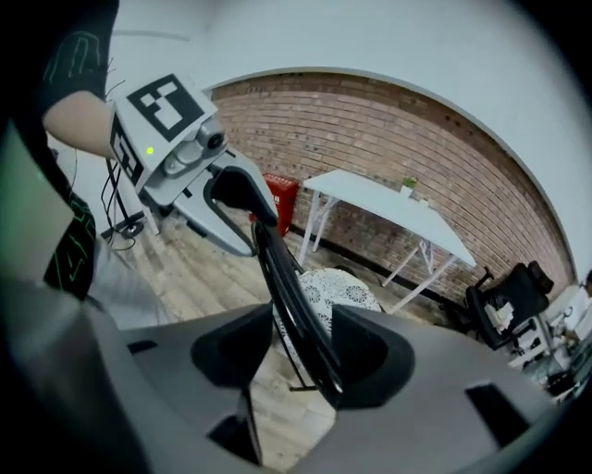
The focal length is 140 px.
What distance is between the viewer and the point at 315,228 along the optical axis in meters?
1.350

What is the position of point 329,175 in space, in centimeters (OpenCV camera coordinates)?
(16.0, -34.0, 72.9)

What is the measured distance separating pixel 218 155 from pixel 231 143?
164.8 cm

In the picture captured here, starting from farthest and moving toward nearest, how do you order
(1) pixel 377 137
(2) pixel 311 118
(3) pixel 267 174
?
(3) pixel 267 174
(2) pixel 311 118
(1) pixel 377 137

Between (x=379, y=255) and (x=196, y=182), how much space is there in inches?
53.32

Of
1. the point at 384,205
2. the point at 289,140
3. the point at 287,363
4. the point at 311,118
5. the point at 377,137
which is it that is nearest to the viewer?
the point at 384,205

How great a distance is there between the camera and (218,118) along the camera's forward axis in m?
1.194

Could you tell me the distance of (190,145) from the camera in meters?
0.099

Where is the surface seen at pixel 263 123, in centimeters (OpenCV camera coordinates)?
(-34.8, -103.4, 104.5)

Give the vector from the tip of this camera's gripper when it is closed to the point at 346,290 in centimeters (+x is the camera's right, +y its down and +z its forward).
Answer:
(20.1, 17.7, 45.1)

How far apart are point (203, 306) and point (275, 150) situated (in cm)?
134.8

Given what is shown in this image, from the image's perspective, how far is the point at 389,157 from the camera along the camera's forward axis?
0.779 m

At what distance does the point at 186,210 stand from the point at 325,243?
4.275 feet

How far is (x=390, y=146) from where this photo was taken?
74.1 centimetres

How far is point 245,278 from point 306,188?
2.933 ft

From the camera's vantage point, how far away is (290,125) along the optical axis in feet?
3.155

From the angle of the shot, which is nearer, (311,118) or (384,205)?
(384,205)

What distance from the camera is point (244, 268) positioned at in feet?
3.337

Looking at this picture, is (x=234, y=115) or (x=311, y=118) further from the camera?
(x=234, y=115)

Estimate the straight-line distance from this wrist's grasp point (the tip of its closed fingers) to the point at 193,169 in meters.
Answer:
0.155

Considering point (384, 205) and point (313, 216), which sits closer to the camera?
point (384, 205)

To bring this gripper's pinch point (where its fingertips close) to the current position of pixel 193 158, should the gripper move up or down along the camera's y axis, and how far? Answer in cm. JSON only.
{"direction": "up", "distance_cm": 12.6}

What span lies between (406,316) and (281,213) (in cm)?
142.5

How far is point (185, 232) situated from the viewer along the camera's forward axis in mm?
1137

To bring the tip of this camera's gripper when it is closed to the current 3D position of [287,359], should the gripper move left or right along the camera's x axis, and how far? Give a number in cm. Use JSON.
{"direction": "left", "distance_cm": 7.2}

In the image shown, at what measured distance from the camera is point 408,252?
1.020 meters

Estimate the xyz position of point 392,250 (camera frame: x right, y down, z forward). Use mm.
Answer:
(799, 122, 1085)
